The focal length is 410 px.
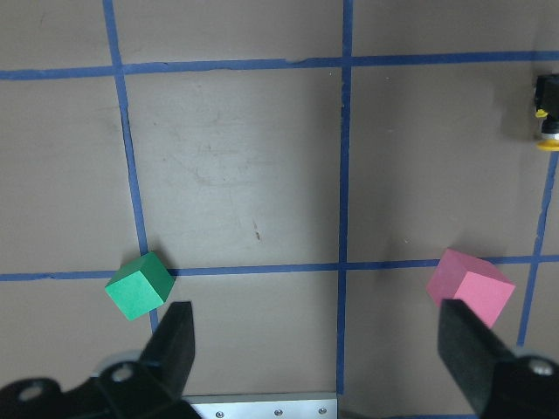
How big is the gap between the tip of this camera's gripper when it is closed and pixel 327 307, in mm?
375

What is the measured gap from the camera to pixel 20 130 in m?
0.442

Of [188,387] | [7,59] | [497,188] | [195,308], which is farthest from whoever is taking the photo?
[188,387]

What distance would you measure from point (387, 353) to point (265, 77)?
38.5cm

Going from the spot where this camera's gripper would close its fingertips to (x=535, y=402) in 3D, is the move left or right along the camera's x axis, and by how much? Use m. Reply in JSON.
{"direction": "right", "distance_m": 0.041}

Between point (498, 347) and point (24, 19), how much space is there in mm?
493

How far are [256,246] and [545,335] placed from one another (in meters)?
0.403

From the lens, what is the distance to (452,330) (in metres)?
0.131

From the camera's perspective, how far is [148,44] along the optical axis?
0.418 meters

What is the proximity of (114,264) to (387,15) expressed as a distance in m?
0.416

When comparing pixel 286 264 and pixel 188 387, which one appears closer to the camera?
pixel 286 264

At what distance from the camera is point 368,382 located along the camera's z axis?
1.842 ft

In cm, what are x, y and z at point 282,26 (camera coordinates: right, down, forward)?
(-0.4, -18.5, 41.5)

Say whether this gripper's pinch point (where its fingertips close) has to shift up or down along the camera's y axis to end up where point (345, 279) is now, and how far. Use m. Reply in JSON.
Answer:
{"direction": "down", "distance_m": 0.050}

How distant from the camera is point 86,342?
1.746 feet

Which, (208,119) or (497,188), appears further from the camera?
(497,188)

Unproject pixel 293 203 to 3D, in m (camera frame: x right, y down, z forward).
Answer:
(0.009, -0.005, 0.476)

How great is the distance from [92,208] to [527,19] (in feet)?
1.685

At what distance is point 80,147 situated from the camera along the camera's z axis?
45.0 centimetres

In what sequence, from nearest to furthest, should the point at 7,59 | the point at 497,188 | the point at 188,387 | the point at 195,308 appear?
1. the point at 7,59
2. the point at 497,188
3. the point at 195,308
4. the point at 188,387

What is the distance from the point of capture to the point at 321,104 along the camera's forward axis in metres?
0.440

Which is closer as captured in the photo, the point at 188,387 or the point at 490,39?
the point at 490,39

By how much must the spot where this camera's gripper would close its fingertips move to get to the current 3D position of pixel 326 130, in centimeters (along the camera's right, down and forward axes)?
(3.2, -12.4, 29.0)

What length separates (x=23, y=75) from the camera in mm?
424

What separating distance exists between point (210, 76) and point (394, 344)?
0.406 m

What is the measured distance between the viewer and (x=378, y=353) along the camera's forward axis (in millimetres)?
546

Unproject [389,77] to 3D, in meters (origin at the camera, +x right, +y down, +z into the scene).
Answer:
(0.110, -0.139, 0.432)
